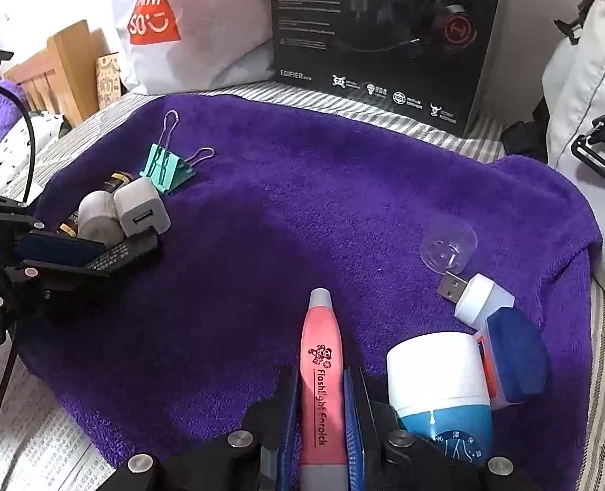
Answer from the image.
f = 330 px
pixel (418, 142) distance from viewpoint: 17.8 cm
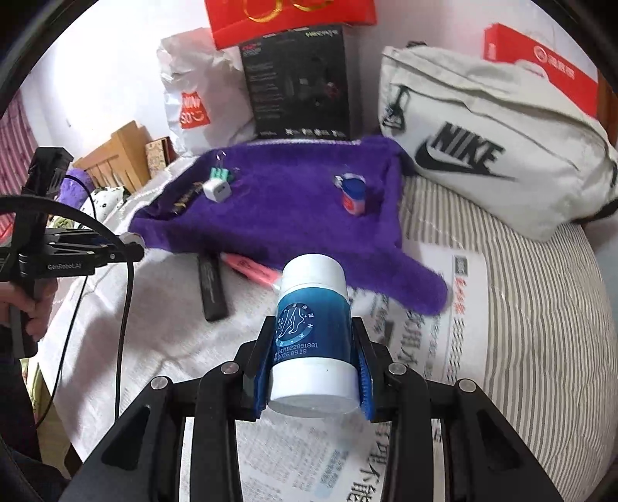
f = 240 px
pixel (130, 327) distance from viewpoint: 18.6 cm
